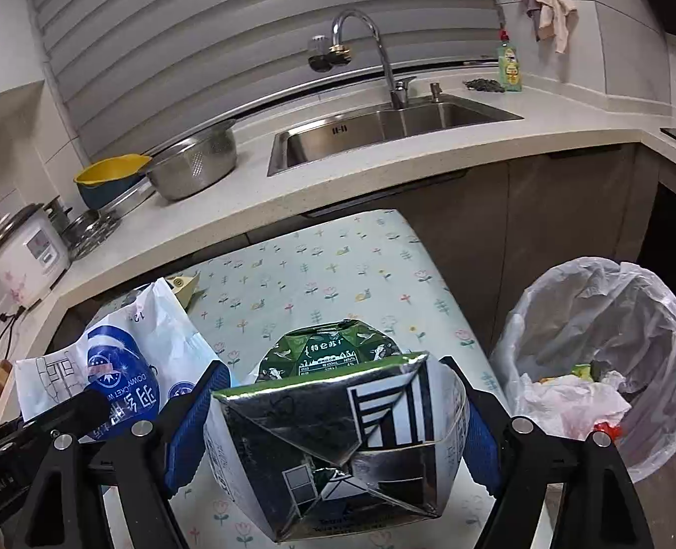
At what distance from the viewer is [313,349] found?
0.125 meters

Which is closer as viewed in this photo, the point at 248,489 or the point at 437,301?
the point at 248,489

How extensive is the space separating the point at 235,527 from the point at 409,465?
0.215 m

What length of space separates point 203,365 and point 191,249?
1.333 ft

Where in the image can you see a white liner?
[599, 353]

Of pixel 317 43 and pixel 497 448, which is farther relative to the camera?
pixel 317 43

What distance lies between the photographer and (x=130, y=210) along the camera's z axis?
77.4cm

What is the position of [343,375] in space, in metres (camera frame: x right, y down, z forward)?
(0.001, 0.024, 0.072)

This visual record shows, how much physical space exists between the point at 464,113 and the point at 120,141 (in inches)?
45.53

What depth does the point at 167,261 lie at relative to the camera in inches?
19.77

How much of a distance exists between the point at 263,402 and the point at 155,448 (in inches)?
1.38

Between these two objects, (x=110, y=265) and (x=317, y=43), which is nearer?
(x=110, y=265)

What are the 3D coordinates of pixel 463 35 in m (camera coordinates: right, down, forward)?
(0.459, -0.876, 0.802)

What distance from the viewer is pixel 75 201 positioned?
82.9 centimetres

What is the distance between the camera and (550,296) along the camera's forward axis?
289 millimetres

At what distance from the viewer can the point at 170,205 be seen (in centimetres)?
64.4

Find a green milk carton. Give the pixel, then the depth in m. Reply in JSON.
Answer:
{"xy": [331, 437], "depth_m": 0.070}

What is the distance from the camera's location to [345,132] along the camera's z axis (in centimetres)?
87.7

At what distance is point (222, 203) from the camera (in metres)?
0.521
